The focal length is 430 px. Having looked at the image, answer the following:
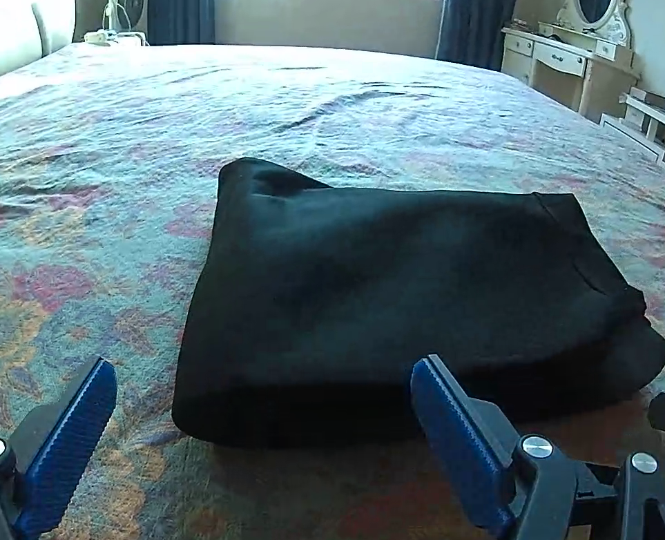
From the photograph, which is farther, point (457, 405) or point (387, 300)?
point (387, 300)

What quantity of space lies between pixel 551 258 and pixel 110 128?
605mm

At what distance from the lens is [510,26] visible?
8.866 feet

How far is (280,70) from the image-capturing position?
3.309ft

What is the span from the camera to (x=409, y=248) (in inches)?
10.56

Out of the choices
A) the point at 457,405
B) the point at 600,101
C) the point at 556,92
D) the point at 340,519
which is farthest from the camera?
the point at 556,92

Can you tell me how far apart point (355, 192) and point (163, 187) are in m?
0.211

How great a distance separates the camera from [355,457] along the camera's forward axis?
0.192 m

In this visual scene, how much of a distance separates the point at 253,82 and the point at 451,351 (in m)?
0.825

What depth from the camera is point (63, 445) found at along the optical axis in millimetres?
72

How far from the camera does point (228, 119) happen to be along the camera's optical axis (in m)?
0.609

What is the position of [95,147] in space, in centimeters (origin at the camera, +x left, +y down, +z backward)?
(31.1, -16.3, -48.6)

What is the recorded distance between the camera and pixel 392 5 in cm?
279.6

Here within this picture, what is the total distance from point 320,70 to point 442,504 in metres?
1.072

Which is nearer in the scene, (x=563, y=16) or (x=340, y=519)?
(x=340, y=519)

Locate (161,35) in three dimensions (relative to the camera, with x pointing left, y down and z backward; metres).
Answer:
(1.161, -1.670, -2.504)

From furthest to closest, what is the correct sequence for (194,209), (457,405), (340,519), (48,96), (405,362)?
1. (48,96)
2. (194,209)
3. (405,362)
4. (340,519)
5. (457,405)

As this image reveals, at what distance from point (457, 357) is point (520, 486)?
0.129 meters

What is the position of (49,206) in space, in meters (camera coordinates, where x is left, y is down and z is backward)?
(0.279, -0.061, -0.352)

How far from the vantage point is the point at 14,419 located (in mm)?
165

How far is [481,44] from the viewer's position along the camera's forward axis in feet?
9.263

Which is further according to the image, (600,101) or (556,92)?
(556,92)

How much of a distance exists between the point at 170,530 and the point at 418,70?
1.420 m
